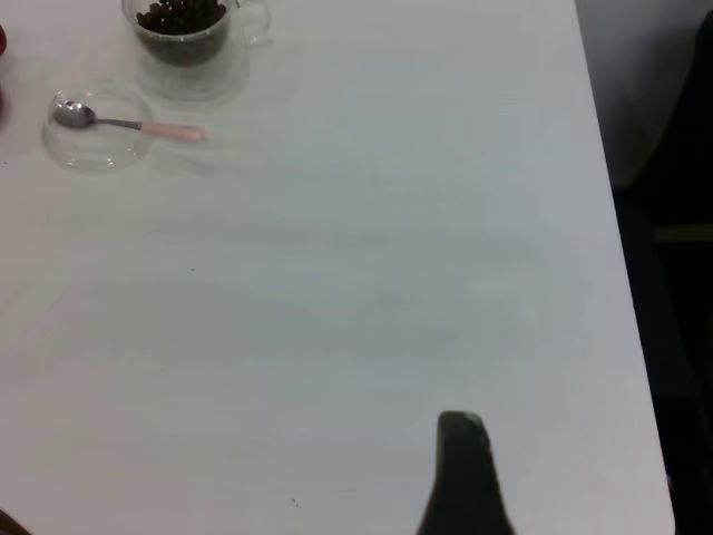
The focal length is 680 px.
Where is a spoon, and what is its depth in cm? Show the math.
Location: (72, 116)
Edges: (55, 111), (202, 141)
Apparent span = sqrt((202 - 55)^2 + (141 - 111)^2) = 150 px
Physical span: about 12.3 cm
Distance from the camera = focal length * physical span / apparent span = 680 * 12.3 / 150 = 55.8 cm
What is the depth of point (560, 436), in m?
0.459
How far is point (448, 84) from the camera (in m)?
0.605
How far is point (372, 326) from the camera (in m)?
0.490
